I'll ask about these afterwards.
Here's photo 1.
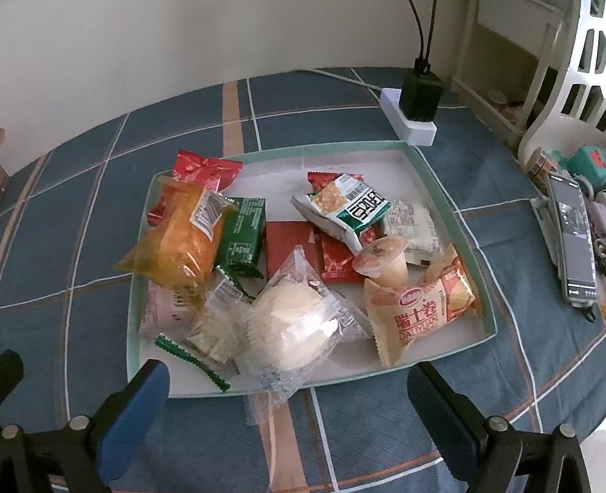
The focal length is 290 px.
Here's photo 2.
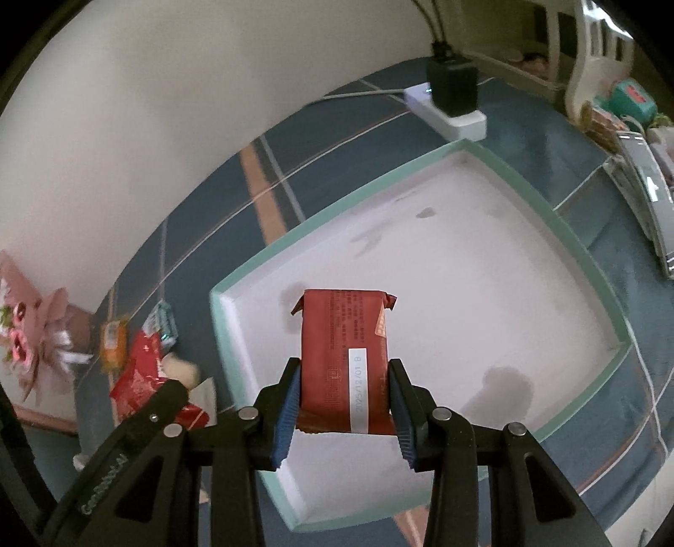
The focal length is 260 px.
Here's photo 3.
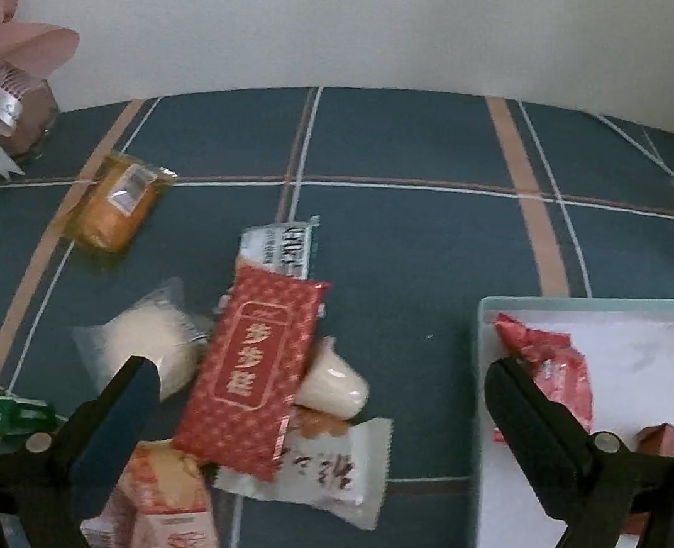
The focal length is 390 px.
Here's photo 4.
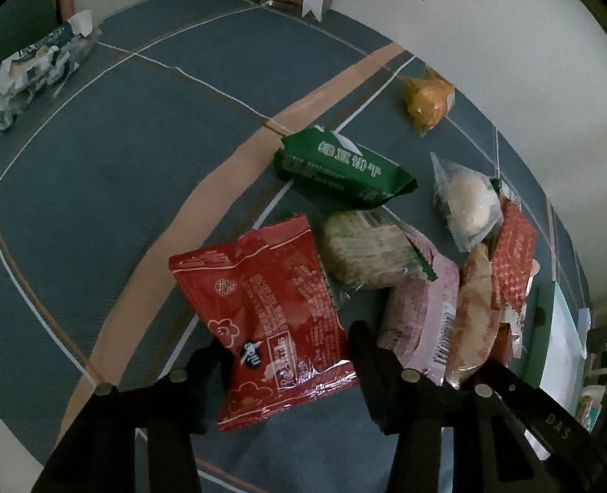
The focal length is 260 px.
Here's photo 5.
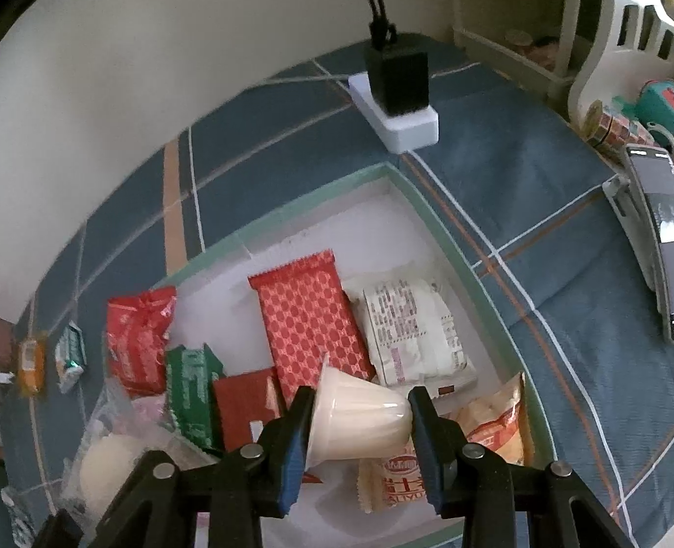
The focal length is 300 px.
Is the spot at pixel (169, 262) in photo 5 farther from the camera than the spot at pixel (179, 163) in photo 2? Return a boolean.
False

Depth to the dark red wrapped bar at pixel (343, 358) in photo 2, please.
4.1 inches.

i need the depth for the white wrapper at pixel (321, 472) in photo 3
7.2 inches.

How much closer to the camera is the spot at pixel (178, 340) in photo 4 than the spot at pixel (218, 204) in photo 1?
3.6 inches.

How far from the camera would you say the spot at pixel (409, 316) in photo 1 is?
7.3 inches.

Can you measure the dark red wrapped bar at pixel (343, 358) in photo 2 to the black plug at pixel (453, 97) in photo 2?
10.2 inches.

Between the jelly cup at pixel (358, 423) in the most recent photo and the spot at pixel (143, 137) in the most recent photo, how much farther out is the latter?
10.0 inches.

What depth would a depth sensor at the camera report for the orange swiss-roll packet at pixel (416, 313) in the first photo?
7.3 inches.

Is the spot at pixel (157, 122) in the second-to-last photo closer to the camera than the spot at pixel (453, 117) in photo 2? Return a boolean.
True

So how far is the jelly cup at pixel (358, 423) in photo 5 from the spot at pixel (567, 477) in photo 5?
2.8 inches.

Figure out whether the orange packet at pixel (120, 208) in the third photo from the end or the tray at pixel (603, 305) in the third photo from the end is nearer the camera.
The tray.

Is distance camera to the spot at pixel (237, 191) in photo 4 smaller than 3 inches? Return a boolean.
False

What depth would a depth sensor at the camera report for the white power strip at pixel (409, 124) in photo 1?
13.2 inches.

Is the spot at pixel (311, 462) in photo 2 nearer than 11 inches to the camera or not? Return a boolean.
True

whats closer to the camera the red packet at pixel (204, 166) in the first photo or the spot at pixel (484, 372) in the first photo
The spot at pixel (484, 372) in the first photo.

